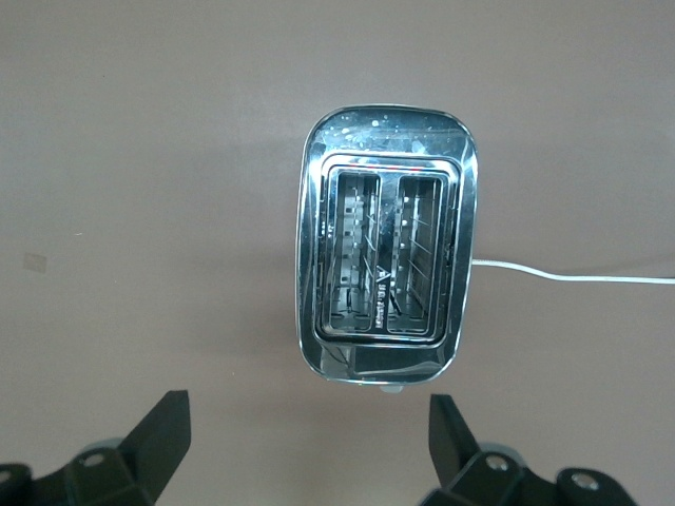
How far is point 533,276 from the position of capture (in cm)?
54.8

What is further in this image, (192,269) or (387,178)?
(192,269)

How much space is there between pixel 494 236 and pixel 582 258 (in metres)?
0.12

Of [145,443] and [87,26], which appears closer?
[145,443]

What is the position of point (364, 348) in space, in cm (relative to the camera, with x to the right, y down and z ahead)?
(2.2, 8.5, 37.0)

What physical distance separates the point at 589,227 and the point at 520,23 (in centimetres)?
27.3

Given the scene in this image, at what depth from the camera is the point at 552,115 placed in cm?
51.3

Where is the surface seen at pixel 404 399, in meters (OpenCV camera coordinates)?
(0.091, 0.205, 0.577)

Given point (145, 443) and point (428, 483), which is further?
point (428, 483)

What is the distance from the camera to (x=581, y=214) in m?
0.53

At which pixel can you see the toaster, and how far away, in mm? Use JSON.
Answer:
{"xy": [386, 248], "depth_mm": 357}

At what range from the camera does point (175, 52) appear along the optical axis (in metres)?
0.50

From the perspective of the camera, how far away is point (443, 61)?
502 millimetres

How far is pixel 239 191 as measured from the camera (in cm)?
52.7

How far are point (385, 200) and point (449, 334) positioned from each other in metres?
0.14

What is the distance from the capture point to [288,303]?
553 mm

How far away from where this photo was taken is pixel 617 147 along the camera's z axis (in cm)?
51.9

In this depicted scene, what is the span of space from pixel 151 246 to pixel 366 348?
0.34 m
